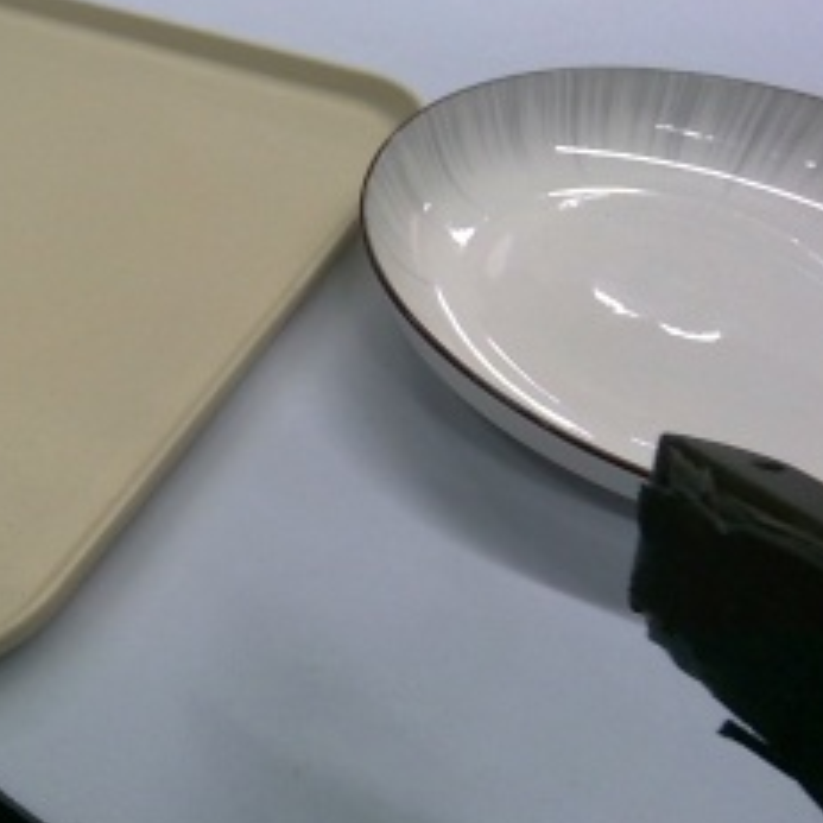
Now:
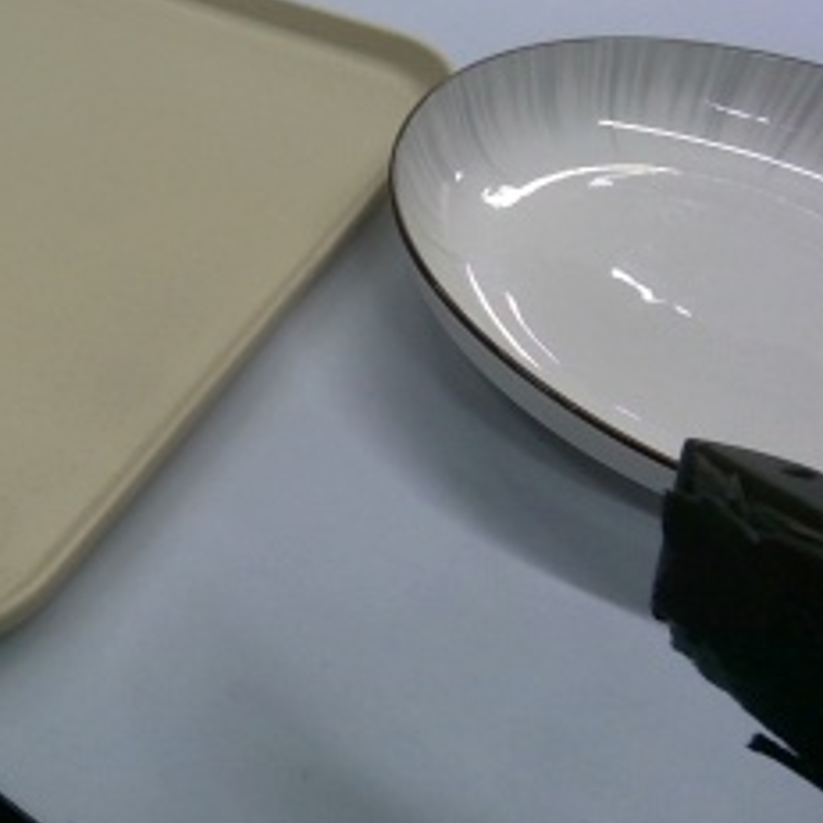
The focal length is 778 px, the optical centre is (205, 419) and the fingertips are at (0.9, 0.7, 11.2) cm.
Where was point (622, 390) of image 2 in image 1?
[596, 401]
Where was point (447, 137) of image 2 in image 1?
[416, 169]
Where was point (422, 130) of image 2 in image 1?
[391, 163]
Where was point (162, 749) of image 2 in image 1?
[163, 754]
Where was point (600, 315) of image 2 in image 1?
[571, 330]
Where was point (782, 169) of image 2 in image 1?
[738, 184]
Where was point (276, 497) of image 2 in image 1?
[265, 515]
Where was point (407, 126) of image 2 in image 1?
[378, 160]
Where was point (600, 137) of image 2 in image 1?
[565, 162]
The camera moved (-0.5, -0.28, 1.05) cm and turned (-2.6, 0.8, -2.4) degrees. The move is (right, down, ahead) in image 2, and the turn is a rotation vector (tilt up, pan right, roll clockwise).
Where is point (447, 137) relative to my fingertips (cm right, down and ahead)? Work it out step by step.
In image 1: (416, 169)
Lens distortion: small
With the camera's turn undone = (416, 169) rotated by (2.6, -0.8, 2.4) degrees = (419, 140)
Disparity in x = 419 - 447 = -28 px
Pixels from centre = 419 - 205 = 214 px
Depth = (focal length × move right - pixels from centre × move ahead) / disparity = (778 × (-0.5) - 214 × 1.05) / (-28) = (-389 - 224.7) / (-28) = -613.7 / (-28) = 21.9 cm
Right of the camera = (x - centre x) × depth / focal length = (447 - 205) × 21.9 / 778 = 6.8 cm
Down from the camera = (y - centre y) × depth / focal length = (137 - 419) × 21.9 / 778 = -7.9 cm
From the fingertips = (right, down, depth) - fingertips = (6.8, -7.9, 21.9) - (0.9, 0.7, 11.2) = (5.9, -8.6, 10.7) cm
Would the fingertips close on that exact spot? no
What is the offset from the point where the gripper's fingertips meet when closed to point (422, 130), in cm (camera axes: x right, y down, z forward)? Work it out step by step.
In image 1: (391, 163)
Lens distortion: small
With the camera's turn undone = (391, 163) rotated by (2.6, -0.8, 2.4) degrees = (394, 132)
Disparity in x = 394 - 422 = -28 px
Pixels from centre = 394 - 205 = 189 px
Depth = (focal length × move right - pixels from centre × move ahead) / disparity = (778 × (-0.5) - 189 × 1.05) / (-28) = (-389 - 198.45) / (-28) = -587.45 / (-28) = 21.0 cm
Right of the camera = (x - centre x) × depth / focal length = (422 - 205) × 21.0 / 778 = 5.9 cm
Down from the camera = (y - centre y) × depth / focal length = (130 - 419) × 21.0 / 778 = -7.8 cm
From the fingertips = (right, down, depth) - fingertips = (5.9, -7.8, 21.0) - (0.9, 0.7, 11.2) = (5.0, -8.5, 9.8) cm
Would the fingertips close on that exact spot? no
